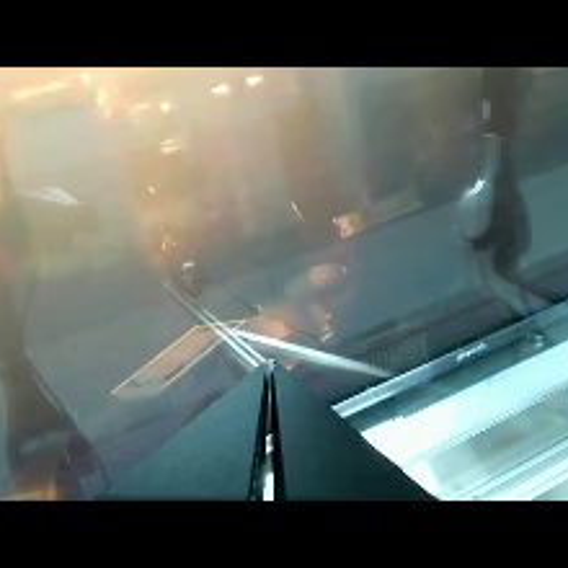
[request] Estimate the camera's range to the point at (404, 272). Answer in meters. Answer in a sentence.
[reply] The estimated depth of the point at (404, 272) from the camera is 0.439 m.
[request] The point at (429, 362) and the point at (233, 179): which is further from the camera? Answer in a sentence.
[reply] Of the pair the point at (429, 362) and the point at (233, 179), the one farther out is the point at (429, 362).
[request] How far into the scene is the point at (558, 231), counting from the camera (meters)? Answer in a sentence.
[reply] The distance from the camera to the point at (558, 231) comes out to 0.492 m.
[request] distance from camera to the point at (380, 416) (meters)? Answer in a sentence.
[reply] Looking through the camera, the point at (380, 416) is about 0.452 m away.
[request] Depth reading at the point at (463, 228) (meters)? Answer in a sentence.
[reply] The point at (463, 228) has a depth from the camera of 0.452 m.
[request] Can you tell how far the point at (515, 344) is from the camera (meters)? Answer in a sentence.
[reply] The image puts the point at (515, 344) at a depth of 0.495 m.
